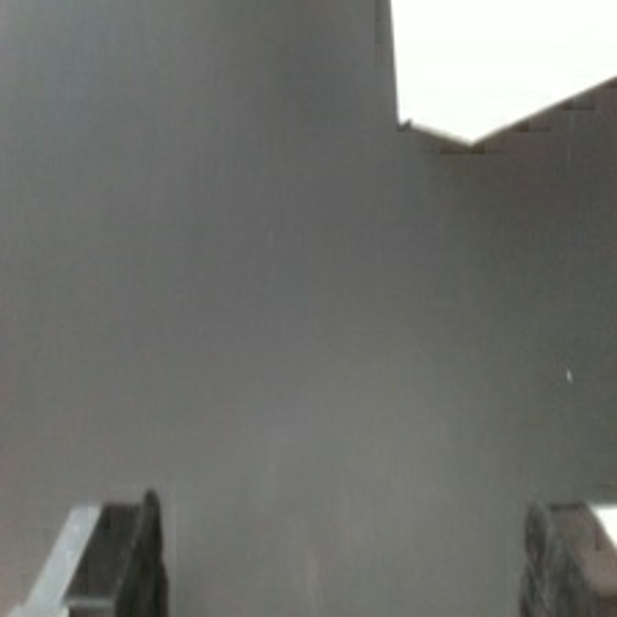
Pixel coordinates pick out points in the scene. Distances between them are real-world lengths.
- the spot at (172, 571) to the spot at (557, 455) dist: 0.150 m
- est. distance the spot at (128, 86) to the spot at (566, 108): 0.144 m
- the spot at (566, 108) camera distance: 0.152 m
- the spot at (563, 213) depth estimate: 0.158 m
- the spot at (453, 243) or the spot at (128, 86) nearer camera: the spot at (128, 86)
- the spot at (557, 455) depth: 0.175 m
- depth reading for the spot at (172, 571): 0.152 m
